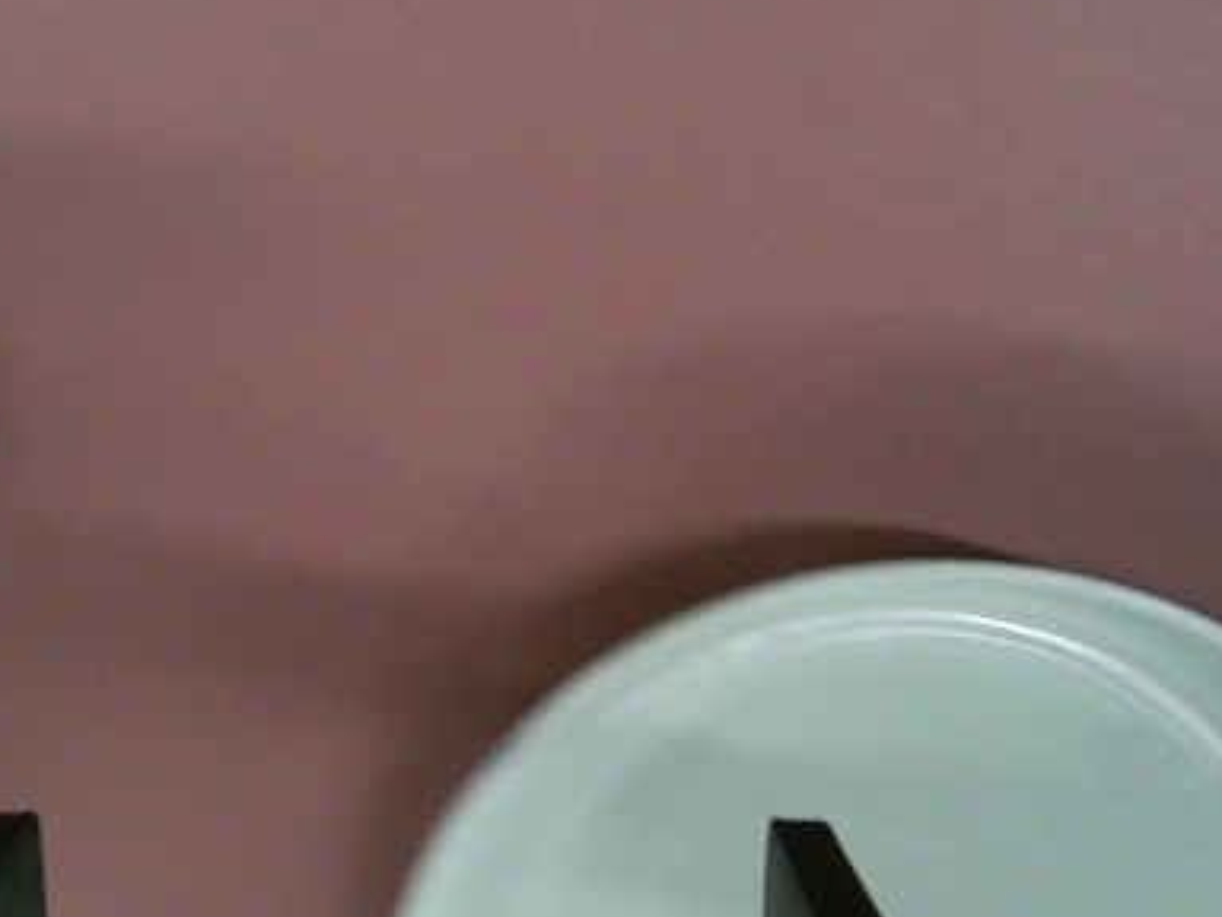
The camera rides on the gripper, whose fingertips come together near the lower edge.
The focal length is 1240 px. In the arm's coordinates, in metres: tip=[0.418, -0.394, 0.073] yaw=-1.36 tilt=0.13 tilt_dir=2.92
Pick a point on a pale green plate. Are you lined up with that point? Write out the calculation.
Pale green plate: at (1109, 791)
Going straight down, the gripper lands at: (451, 649)
Offset right in the picture: about 0.128 m
Offset up in the picture: about -0.027 m
Picture right, in the arm's axes = (cos(yaw), sin(yaw)) = (cos(-1.36), sin(-1.36)) = (0.209, -0.978)
Picture up, in the arm's axes = (-sin(yaw), cos(yaw)) = (0.978, 0.209)
Move = offset right * picture right + offset up * picture up = 0.128 * (0.209, -0.978) + (-0.027) * (0.978, 0.209) = (0.000, -0.131) m
Target = tip + move = (0.418, -0.394) + (0.000, -0.131) = (0.418, -0.525) m
Length of the move = sqrt(0.000^2 + (-0.131)^2) = 0.131 m
Lined up (within 0.02 m)? 0.131 >= 0.02, so no
